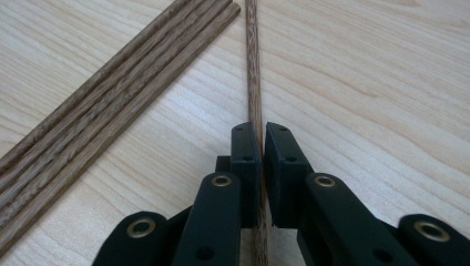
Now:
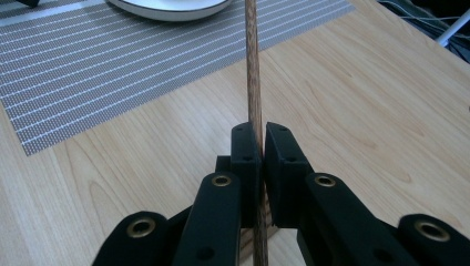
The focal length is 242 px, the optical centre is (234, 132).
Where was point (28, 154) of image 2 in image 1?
out of view
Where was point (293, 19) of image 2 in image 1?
out of view
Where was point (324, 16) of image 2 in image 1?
out of view
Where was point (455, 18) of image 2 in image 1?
out of view
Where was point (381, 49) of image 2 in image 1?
out of view
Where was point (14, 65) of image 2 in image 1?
out of view
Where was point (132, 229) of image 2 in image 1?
on the gripper
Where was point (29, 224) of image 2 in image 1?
out of view
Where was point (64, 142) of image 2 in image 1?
out of view
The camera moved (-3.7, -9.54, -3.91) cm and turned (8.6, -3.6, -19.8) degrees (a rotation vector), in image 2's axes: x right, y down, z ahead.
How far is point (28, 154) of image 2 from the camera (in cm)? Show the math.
Match in image 1: out of view, so can't triangulate
Estimated depth ≈ 17.7 cm
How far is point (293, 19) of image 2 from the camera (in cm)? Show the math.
Match in image 1: out of view, so can't triangulate
Estimated depth ≈ 32.4 cm
